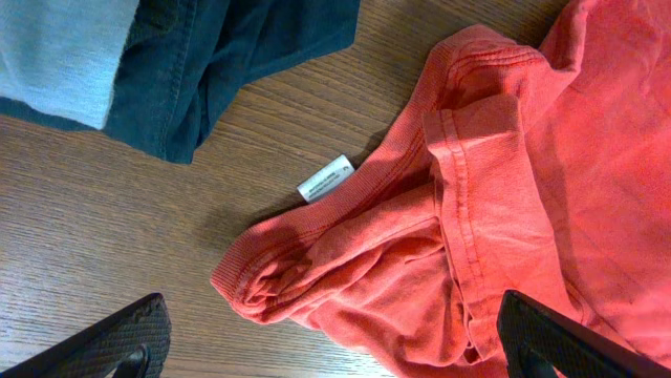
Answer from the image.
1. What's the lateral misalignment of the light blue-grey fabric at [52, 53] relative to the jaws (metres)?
left: 0.082
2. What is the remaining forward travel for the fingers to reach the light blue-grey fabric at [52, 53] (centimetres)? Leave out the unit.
3.5
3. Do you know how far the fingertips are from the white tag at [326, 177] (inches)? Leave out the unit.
4.3
